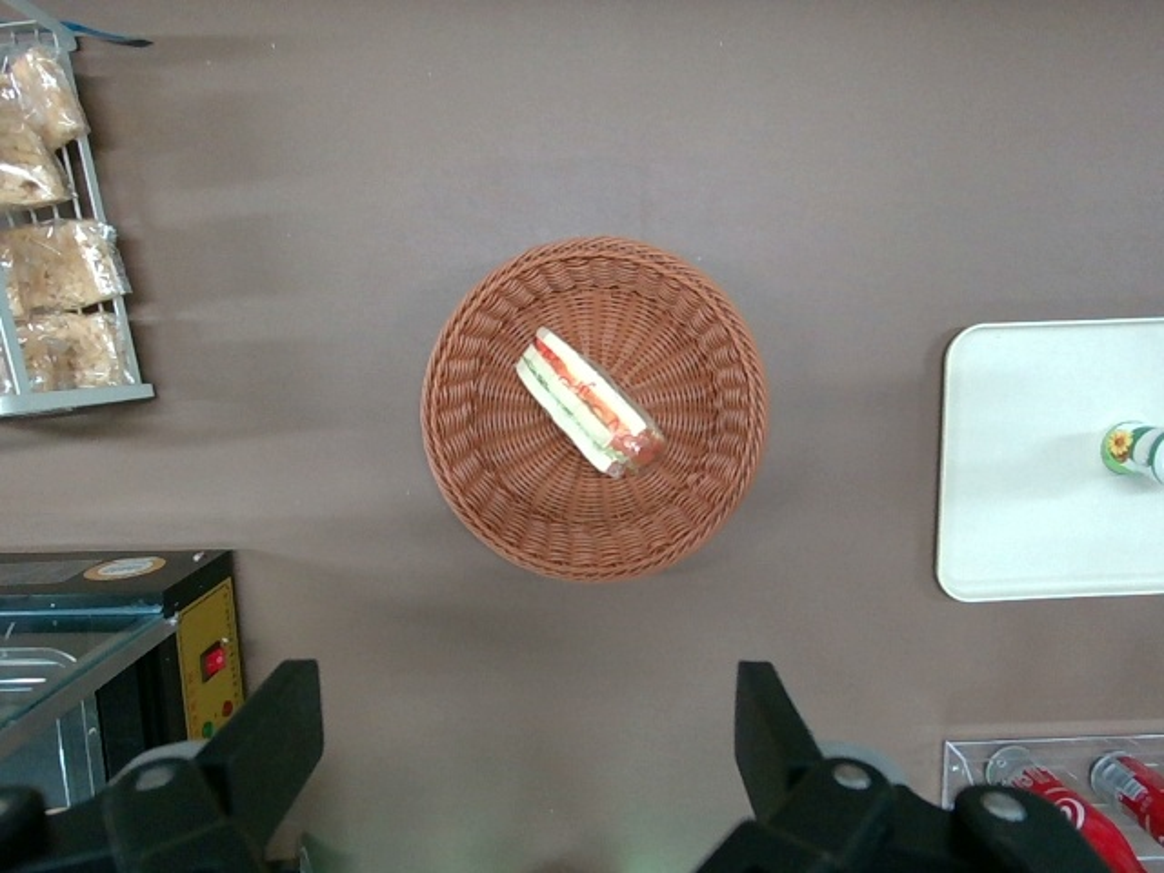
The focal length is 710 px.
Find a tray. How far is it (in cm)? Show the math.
Pixel: (1028, 457)
Opposite edges: (1049, 322), (1049, 597)
Apparent size = 597 − 322 = 275 px
True size ≈ 25.7 cm
Depth = focal length × true size / apparent size = 710 × 25.7 / 275 = 66.4 cm
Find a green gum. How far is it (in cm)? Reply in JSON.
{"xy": [1135, 450], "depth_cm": 60.6}
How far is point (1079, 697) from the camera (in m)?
0.68
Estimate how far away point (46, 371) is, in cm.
54.8
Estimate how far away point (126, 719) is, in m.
0.53
